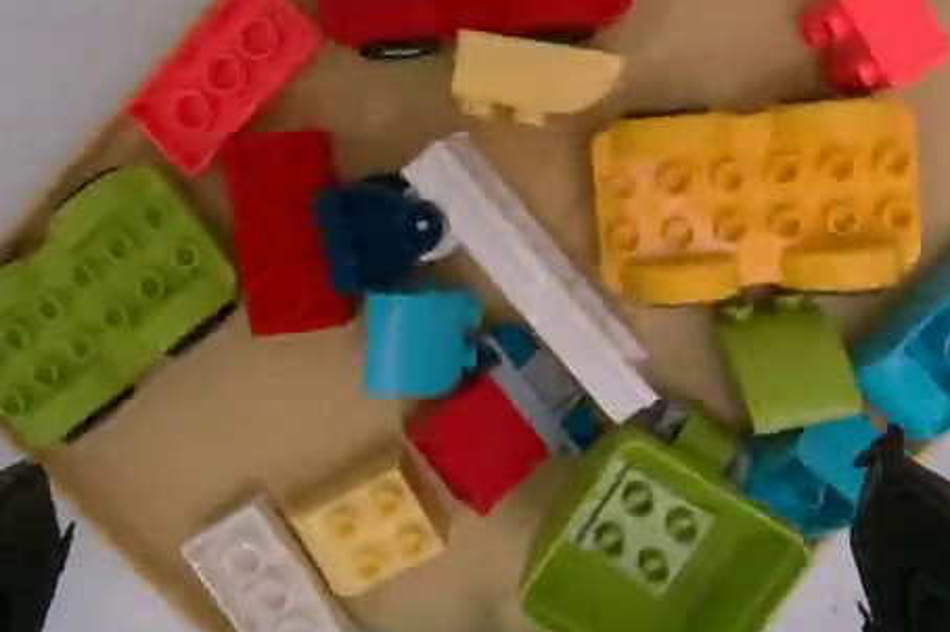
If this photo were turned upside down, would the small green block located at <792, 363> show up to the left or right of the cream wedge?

left

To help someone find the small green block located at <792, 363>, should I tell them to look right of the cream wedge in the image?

yes

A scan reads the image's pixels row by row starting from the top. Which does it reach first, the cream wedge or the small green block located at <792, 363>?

the cream wedge

